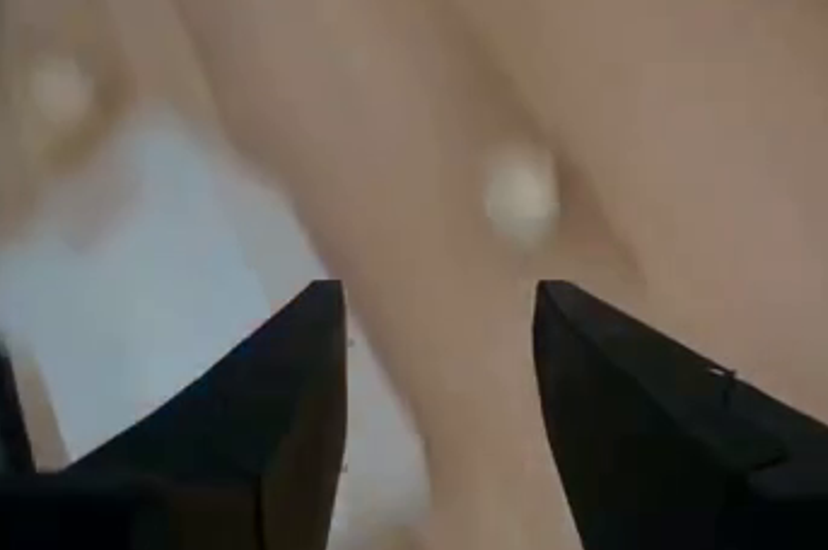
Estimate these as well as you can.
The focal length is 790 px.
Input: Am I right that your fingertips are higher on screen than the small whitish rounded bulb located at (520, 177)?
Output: No.
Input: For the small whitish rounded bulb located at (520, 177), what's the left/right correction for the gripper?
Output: Right: 5.1 cm.
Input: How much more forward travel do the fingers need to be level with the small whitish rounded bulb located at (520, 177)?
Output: 22.1 cm.
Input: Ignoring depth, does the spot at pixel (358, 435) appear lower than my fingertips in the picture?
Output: Yes.
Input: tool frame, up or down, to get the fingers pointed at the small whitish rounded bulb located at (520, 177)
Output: Down.
